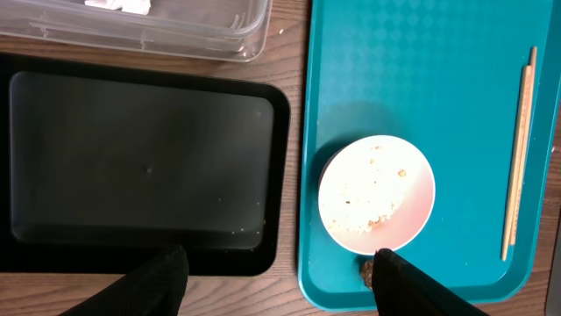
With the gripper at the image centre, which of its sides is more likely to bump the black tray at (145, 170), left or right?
Left
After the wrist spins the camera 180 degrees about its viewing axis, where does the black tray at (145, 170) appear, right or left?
Right
